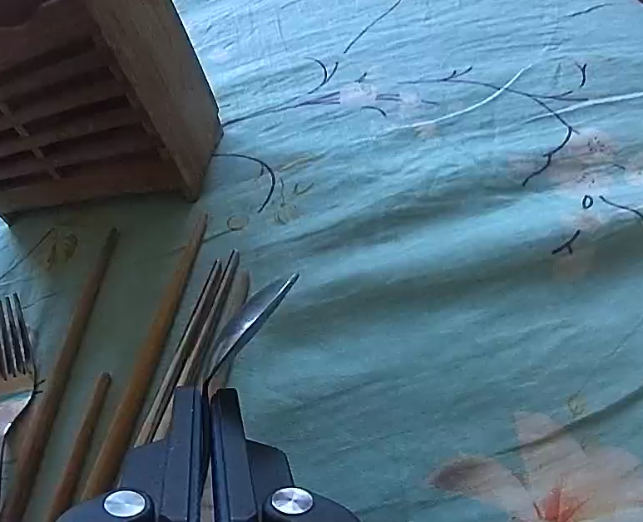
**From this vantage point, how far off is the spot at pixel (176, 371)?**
16.9cm

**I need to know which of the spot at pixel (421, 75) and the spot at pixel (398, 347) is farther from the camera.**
the spot at pixel (421, 75)

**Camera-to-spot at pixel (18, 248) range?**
24.0cm

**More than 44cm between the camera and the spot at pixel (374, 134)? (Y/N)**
N

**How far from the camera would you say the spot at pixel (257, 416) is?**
15.4cm

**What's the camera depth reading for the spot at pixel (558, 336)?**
14.7cm

